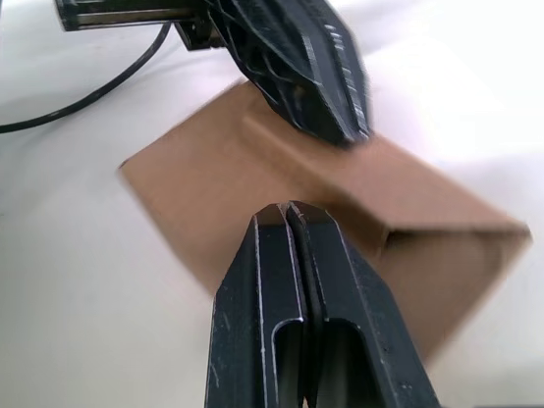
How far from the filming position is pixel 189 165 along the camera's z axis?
0.403 ft

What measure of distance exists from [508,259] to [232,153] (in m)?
0.082

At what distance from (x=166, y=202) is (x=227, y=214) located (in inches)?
0.78

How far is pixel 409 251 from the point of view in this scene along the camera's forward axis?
99 millimetres

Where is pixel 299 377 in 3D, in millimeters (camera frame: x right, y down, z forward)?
(5, 28, 64)

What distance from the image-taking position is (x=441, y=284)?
95mm

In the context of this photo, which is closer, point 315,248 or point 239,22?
point 315,248

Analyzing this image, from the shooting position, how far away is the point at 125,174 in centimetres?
12.5

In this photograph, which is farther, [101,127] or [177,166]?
[101,127]

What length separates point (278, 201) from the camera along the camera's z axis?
0.370 ft

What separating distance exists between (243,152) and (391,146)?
4.5 cm

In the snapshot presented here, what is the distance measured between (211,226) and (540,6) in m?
0.248

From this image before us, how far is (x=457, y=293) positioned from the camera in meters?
0.094

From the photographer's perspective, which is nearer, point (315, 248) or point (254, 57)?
point (315, 248)

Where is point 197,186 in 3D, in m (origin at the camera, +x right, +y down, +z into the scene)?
(-0.023, -0.005, 0.119)

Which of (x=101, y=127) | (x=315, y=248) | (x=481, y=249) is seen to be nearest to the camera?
(x=315, y=248)

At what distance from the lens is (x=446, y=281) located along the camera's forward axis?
9.5cm

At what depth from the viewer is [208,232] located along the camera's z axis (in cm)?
11.1

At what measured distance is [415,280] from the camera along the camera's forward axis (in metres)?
0.096

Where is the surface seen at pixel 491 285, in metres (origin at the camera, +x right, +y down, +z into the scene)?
(0.053, 0.020, 0.094)

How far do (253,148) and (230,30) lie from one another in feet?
0.123

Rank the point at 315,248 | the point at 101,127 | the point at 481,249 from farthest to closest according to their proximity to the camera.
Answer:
1. the point at 101,127
2. the point at 481,249
3. the point at 315,248

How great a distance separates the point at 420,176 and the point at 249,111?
5.7 cm
